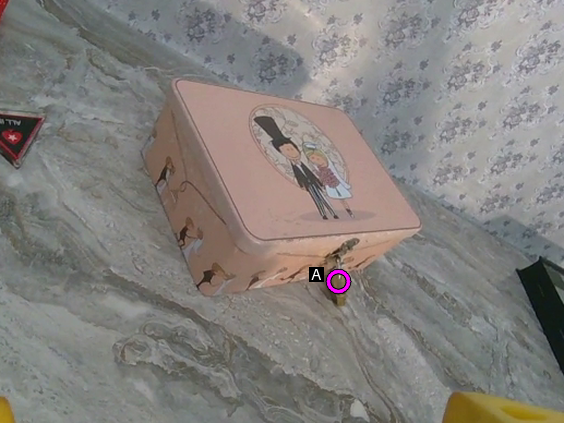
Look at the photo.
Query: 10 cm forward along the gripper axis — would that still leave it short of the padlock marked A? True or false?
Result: true
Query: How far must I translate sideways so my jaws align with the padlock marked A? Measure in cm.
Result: 11.3 cm right
